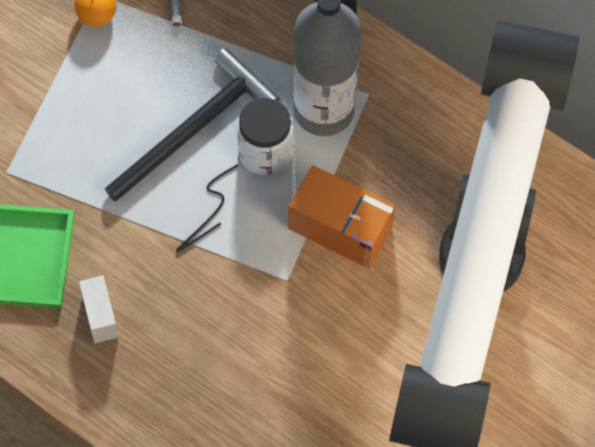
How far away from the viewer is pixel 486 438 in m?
2.48

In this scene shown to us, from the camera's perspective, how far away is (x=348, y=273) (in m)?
2.57

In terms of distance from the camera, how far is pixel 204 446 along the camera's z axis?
2471 mm

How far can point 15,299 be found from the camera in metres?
2.53

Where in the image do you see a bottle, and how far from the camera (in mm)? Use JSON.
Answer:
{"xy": [326, 67], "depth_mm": 2458}

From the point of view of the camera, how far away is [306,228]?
8.390ft

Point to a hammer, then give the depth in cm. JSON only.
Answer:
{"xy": [194, 121], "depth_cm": 263.0}

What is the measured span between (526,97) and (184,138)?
0.66 m

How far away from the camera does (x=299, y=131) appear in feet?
8.71

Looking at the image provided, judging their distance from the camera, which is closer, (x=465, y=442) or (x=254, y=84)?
(x=465, y=442)

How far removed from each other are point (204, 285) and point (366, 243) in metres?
0.24

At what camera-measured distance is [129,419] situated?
97.84 inches

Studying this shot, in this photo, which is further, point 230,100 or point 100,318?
point 230,100

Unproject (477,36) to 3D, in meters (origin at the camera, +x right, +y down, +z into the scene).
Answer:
(0.292, -0.302, 3.006)

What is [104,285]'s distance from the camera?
8.208 feet

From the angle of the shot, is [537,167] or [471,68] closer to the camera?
[537,167]

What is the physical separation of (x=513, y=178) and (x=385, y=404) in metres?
0.51

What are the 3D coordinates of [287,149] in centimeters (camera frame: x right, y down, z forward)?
(-1.4, -10.3, 257.9)

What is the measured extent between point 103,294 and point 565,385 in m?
0.64
